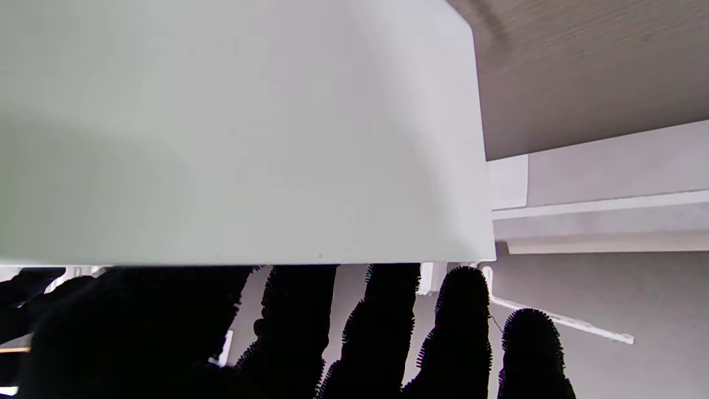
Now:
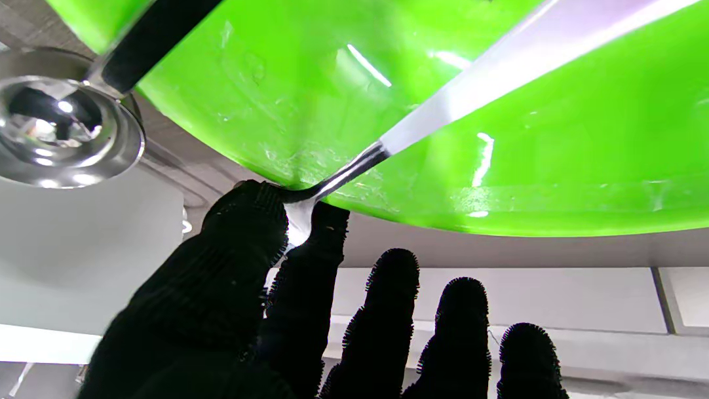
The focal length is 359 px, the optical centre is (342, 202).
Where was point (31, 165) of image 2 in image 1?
out of view
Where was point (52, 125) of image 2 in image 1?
out of view
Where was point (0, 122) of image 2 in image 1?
out of view
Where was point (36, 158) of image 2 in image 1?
out of view
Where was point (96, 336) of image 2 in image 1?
[466, 191]
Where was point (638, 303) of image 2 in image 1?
out of view
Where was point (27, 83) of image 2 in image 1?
out of view
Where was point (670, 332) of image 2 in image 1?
out of view
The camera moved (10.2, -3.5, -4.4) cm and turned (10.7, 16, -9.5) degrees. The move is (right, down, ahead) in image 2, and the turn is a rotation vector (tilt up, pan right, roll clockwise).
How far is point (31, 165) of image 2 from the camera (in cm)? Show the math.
In image 1: out of view, so can't triangulate
Depth by eye ≈ 7.7 cm
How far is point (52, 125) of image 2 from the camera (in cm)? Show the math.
In image 1: out of view, so can't triangulate
Depth by eye ≈ 7.5 cm
